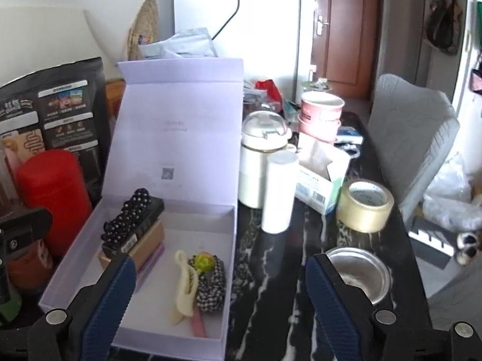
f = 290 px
Would nudging the camera leftward bring the white box seen at column 323, row 166 closer to the middle of the view?
a: yes
b: no
Answer: b
To shove the white box seen at column 323, row 166 toward the middle of the image, which side of it do you press on, right or left?
a: right
b: left
Answer: a
